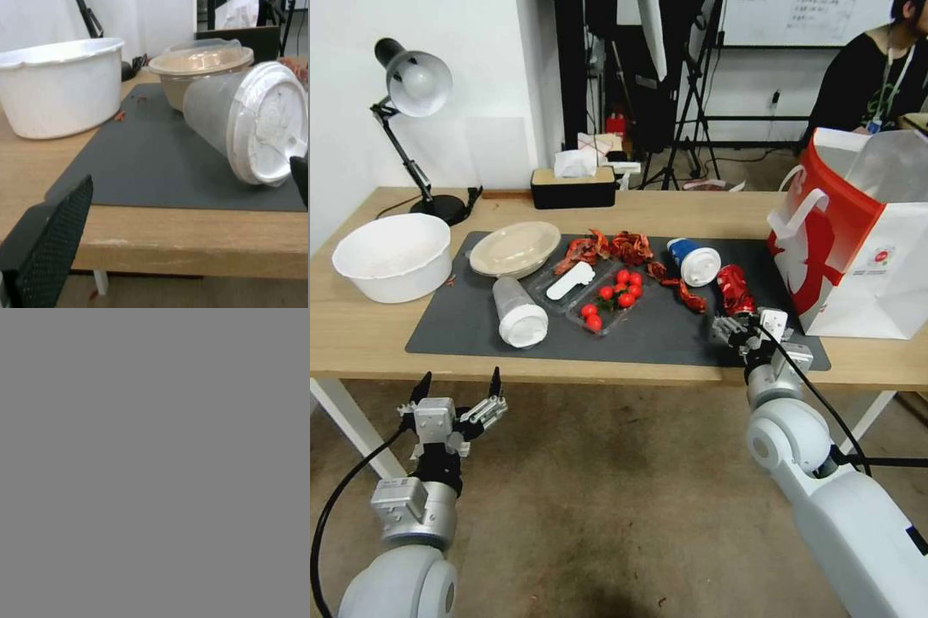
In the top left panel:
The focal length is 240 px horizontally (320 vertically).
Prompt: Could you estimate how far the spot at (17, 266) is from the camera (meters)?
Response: 0.069 meters

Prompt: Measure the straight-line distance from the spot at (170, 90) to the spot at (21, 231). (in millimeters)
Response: 326 millimeters

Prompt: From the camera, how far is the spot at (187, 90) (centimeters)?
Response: 33.7 centimeters

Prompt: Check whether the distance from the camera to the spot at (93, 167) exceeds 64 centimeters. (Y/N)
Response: N

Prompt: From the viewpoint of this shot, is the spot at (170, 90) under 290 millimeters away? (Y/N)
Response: N

